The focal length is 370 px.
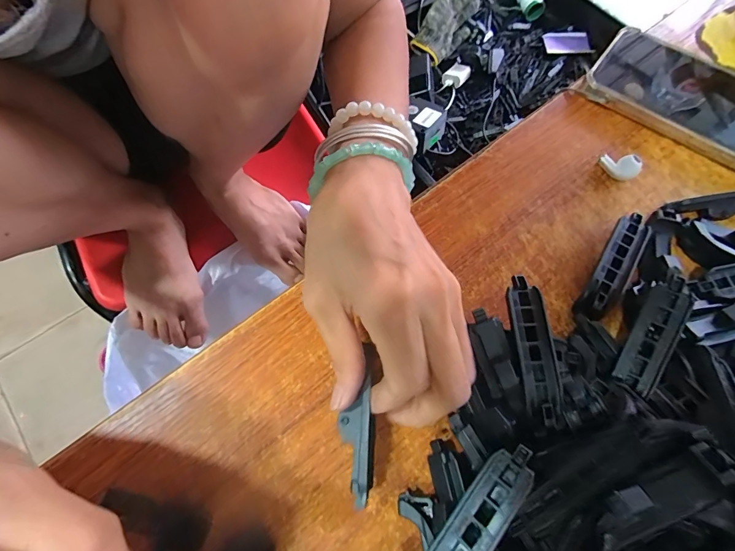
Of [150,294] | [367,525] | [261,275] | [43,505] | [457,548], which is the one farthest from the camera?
[261,275]

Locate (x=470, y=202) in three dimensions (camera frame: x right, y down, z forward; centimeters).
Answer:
(7.0, -4.9, 24.7)

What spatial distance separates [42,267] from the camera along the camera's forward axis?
0.837 metres

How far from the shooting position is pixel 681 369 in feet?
0.631

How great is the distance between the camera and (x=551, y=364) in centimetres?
17.8

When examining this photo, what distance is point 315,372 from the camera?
0.665 ft

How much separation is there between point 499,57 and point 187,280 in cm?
73.4

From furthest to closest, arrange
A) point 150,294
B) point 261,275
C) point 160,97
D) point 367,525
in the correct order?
point 261,275
point 150,294
point 160,97
point 367,525

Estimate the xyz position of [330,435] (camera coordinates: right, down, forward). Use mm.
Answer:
(-19, 84, 191)

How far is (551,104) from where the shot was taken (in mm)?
280

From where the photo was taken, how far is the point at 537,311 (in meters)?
0.186

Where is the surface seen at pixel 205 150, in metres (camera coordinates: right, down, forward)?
(-0.135, -0.105, 0.306)

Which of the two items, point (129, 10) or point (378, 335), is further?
point (129, 10)

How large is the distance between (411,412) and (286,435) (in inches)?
2.71

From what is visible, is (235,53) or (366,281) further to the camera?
(235,53)

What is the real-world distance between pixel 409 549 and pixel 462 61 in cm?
84.8

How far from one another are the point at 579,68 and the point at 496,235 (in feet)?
2.448

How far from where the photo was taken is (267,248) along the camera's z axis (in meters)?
0.430

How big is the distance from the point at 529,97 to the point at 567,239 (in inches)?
24.99

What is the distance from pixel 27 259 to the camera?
2.691 ft

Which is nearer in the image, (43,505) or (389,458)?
(43,505)

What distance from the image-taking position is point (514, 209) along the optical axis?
24.4cm

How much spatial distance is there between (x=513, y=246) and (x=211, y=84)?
20.4cm
